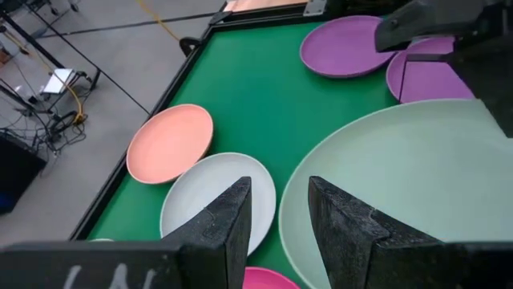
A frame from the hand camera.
(1) How big is the sideways gap from the hand to the white plate at [202, 184], and which way?
Solution: 11 cm to the left.
(2) how far is the white plate at [202, 184] in front of gripper along the direction its pointing
Solution: 31 cm.
